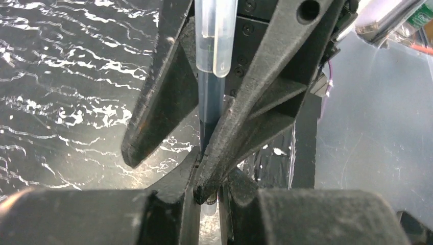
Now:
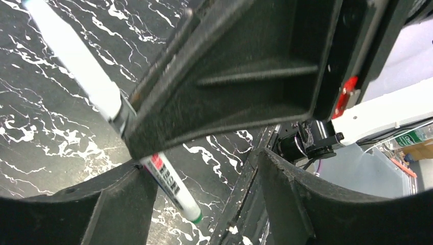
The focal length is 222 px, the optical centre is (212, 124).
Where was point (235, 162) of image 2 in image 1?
hidden
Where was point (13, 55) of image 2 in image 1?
[42, 65]
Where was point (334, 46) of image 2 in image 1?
moved
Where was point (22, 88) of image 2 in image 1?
[59, 87]
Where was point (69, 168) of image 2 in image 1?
[117, 133]
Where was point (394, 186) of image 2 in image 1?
[419, 70]
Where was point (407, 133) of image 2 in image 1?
[418, 11]
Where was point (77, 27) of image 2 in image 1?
[77, 26]
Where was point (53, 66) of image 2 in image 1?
[73, 63]
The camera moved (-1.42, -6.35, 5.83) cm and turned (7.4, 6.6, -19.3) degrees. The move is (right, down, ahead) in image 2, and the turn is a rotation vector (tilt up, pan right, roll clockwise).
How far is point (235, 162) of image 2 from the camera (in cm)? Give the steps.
In image 1: hidden, so can't triangulate
Estimated depth ≈ 45.3 cm
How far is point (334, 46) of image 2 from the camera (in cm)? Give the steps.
In image 1: it moved, so can't triangulate
Estimated depth ≈ 8.3 cm
